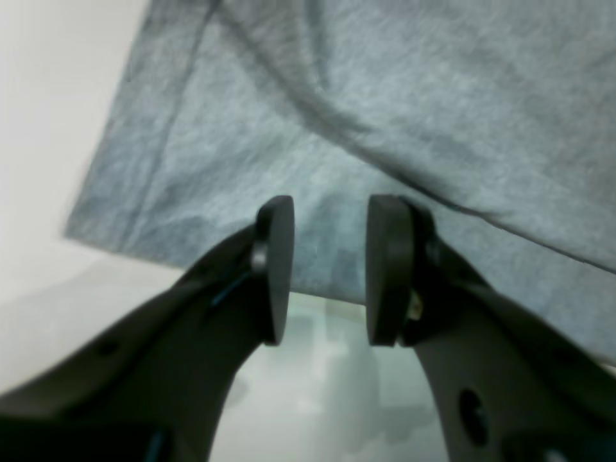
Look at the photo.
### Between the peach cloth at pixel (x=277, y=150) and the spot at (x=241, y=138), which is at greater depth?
no peach cloth in this image

### The spot at (x=353, y=208) is how far from the spot at (x=51, y=290)? I need it in millimetres.
140

### At which pixel can you see the cloth, and how far away, in millimetres?
(x=441, y=95), 215 mm

